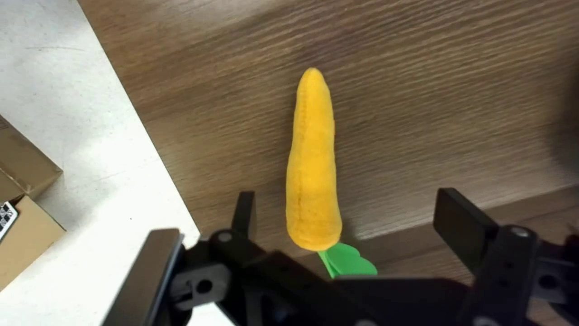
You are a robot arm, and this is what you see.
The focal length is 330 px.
The surface at column 41, row 230 or the carrot plushie near column 313, row 163, farther from camera? Tell me briefly.
Answer:
The surface at column 41, row 230.
The surface at column 384, row 201 or the surface at column 66, row 187, farther from camera? Tell me briefly.
Answer:
The surface at column 66, row 187.
The surface at column 159, row 74 or the surface at column 79, row 163, farther from camera? Tell me briefly.
Answer:
The surface at column 79, row 163.
Along the viewing direction, how far away is the surface at column 374, row 79 in centimeters? Roughly is fine. Tell me briefly.
Answer:
Approximately 21 centimeters.
Compute the depth of the surface at column 393, row 103 in camera coordinates. In centimeters, please. Roughly is fine. Answer in a sentence.
Answer:
The camera is 21 centimeters from the surface at column 393, row 103.
